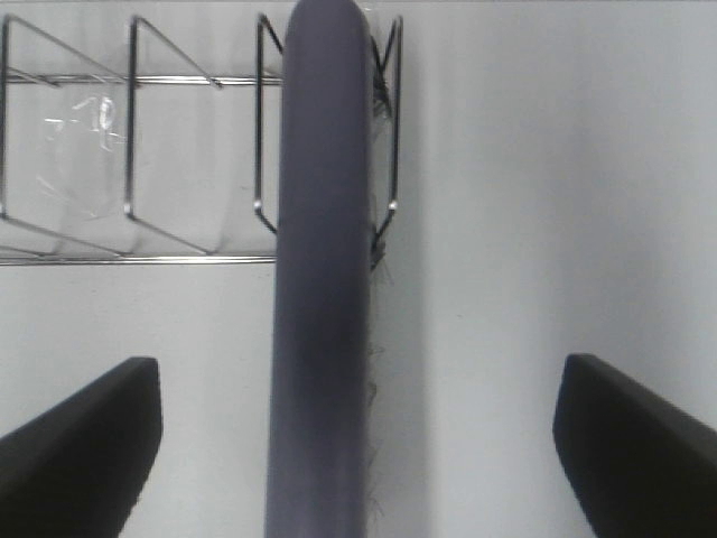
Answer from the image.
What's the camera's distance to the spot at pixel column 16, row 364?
~10 in
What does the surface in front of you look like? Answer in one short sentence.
It is a plain, pale grey or white surface.
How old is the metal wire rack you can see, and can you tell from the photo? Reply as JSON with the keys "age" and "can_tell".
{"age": null, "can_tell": false}
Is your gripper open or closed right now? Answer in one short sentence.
My gripper is open.
